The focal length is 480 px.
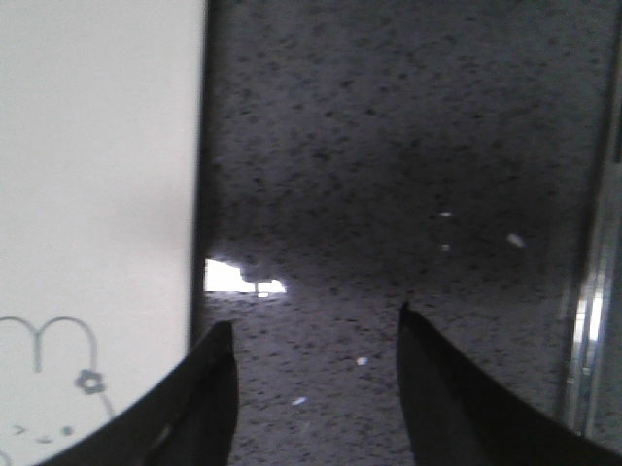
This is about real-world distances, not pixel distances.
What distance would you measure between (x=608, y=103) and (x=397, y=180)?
8.6 cm

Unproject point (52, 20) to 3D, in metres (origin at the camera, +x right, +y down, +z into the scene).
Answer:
(-0.091, -0.072, 0.173)

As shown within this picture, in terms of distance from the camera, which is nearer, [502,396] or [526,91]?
[502,396]

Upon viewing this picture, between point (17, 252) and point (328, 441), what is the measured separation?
0.146 m

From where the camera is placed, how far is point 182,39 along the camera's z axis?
0.174 m

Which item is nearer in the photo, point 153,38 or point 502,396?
point 502,396

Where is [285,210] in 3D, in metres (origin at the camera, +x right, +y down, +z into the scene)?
(-0.009, -0.005, 0.189)

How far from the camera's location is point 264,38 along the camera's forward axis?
0.587 feet

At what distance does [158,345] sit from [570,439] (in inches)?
6.28

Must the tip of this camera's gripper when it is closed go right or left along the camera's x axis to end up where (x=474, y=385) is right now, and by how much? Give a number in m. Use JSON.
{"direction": "right", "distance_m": 0.025}

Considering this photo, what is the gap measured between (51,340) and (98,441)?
14.3 centimetres

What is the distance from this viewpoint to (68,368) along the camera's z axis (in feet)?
0.633

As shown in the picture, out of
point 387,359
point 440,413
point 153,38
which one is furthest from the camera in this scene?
point 387,359

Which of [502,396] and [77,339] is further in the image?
[77,339]

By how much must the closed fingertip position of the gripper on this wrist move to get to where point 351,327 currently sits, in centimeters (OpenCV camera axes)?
(1.5, 1.2, 8.0)

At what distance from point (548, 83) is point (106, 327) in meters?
0.196

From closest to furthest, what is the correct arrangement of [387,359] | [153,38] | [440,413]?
1. [440,413]
2. [153,38]
3. [387,359]

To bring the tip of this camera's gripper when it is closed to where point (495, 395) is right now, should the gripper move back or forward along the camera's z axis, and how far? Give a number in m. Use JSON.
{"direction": "back", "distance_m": 0.039}

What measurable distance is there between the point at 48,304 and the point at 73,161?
0.187ft

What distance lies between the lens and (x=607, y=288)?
0.196 meters

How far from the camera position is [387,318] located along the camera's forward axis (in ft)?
0.644

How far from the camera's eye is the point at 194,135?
0.583 feet

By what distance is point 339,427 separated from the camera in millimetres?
203

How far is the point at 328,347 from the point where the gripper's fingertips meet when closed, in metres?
0.084

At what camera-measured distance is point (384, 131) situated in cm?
18.5

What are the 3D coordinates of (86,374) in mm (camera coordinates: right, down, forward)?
(-89, 61, 193)

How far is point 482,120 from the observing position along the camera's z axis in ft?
0.609
